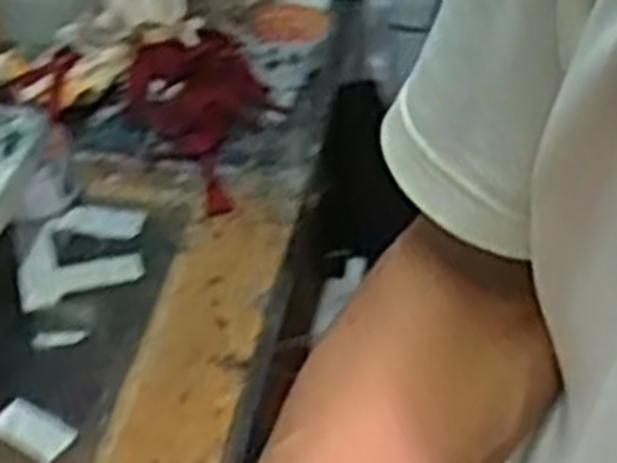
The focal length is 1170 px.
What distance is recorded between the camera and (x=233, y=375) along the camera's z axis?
30.53 inches

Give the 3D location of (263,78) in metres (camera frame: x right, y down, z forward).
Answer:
(-0.039, -0.134, 1.029)

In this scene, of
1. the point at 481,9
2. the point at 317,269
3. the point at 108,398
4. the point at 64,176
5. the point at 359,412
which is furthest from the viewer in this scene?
the point at 317,269

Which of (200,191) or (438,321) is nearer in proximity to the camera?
(438,321)

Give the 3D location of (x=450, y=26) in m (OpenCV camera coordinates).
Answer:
(0.048, -0.070, 0.407)

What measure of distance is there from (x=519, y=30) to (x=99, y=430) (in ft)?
1.523

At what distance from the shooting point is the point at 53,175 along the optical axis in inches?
35.16

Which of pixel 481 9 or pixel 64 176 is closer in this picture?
pixel 481 9

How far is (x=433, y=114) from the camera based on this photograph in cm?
42.1

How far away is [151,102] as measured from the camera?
3.312 feet

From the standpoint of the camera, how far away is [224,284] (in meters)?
0.846

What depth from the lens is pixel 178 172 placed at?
950 millimetres

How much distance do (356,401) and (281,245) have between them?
46.1 centimetres

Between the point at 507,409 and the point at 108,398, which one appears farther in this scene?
the point at 108,398

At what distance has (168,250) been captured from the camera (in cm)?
88.2

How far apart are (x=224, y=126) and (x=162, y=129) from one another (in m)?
0.053

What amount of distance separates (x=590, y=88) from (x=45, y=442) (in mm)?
513

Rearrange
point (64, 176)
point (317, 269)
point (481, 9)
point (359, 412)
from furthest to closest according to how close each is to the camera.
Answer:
point (317, 269)
point (64, 176)
point (359, 412)
point (481, 9)

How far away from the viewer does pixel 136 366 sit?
78.2 centimetres

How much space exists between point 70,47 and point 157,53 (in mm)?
82

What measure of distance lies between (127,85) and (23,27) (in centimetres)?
13.7

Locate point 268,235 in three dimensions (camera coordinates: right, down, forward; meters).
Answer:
(-0.030, 0.003, 0.884)

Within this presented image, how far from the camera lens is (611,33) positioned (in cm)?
31.1
